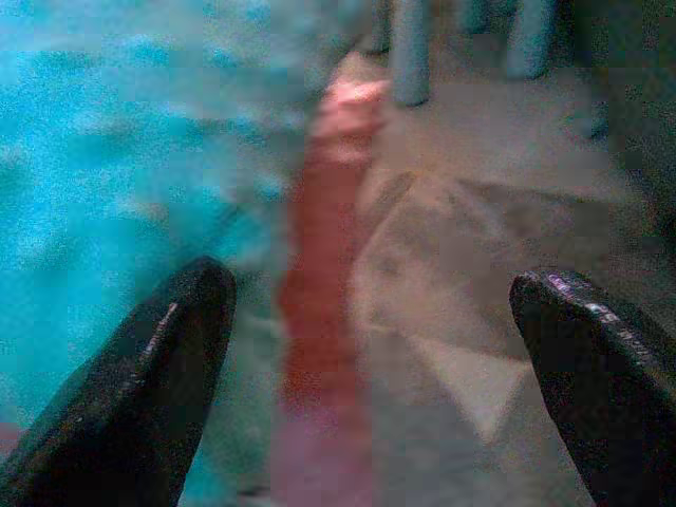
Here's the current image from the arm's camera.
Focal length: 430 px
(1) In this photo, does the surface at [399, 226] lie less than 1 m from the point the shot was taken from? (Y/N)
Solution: Y
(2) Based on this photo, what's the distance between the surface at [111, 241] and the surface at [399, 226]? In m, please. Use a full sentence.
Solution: The direct distance between the surface at [111, 241] and the surface at [399, 226] works out to 0.631 m.
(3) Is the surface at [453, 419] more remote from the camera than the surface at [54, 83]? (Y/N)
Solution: Y
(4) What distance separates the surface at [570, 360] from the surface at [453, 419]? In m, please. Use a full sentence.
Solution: The surface at [453, 419] lies at a distance from the surface at [570, 360] of about 0.468 m.
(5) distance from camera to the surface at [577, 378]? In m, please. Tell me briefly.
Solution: The surface at [577, 378] sits 0.077 m from the camera.
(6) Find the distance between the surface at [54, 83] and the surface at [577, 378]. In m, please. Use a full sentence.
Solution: The distance from the surface at [54, 83] to the surface at [577, 378] is 0.130 m.
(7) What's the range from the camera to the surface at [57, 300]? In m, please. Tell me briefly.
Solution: The surface at [57, 300] sits 0.083 m from the camera.
